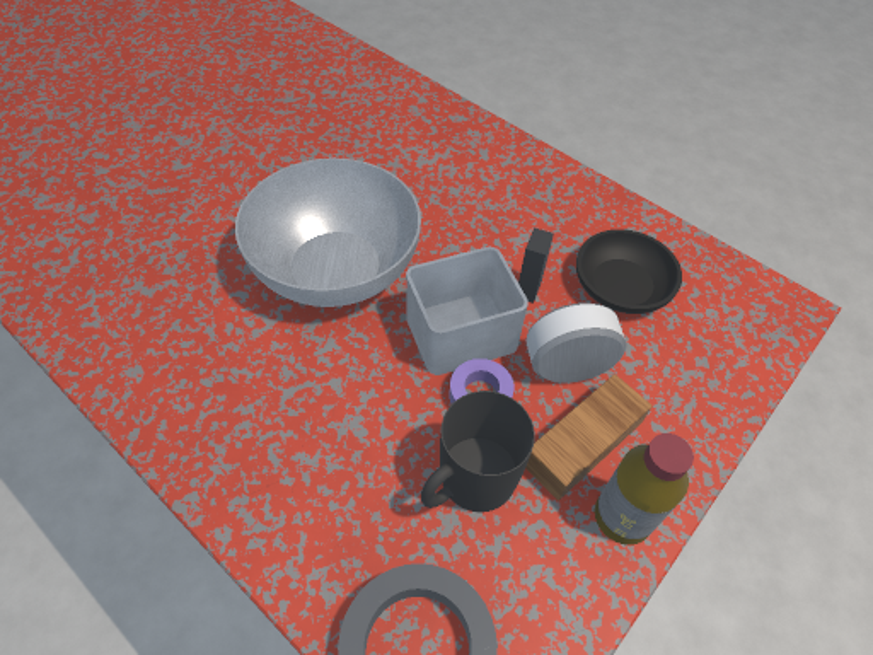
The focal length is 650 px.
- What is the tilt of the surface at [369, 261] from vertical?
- ~89 degrees
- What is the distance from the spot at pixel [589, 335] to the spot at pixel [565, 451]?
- ~99mm
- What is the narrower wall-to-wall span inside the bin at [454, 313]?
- ~74mm
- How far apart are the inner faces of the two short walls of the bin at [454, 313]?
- ~87mm
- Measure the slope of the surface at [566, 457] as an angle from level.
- ~0 degrees
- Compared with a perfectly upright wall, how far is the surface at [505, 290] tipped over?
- ~0 degrees
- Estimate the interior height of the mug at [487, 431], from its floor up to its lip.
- ~77mm
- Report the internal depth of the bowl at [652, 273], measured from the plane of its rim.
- ~23mm
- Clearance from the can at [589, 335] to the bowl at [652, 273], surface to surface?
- ~39mm
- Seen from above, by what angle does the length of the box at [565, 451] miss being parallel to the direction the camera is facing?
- ~46 degrees
